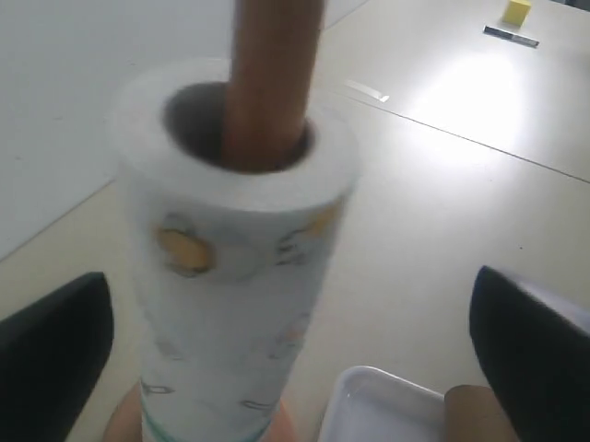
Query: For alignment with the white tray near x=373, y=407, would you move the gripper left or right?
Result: Right.
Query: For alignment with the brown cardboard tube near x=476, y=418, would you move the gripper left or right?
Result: Right.
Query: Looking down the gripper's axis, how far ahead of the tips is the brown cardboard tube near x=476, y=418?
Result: 14 centimetres.
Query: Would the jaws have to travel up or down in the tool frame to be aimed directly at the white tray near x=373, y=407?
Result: Down.
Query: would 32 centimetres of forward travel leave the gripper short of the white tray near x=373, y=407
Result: No.
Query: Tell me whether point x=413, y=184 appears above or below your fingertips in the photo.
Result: Above.
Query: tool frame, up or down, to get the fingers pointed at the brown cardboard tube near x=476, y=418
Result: Down.
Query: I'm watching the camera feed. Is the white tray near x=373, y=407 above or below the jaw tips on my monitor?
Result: Below.
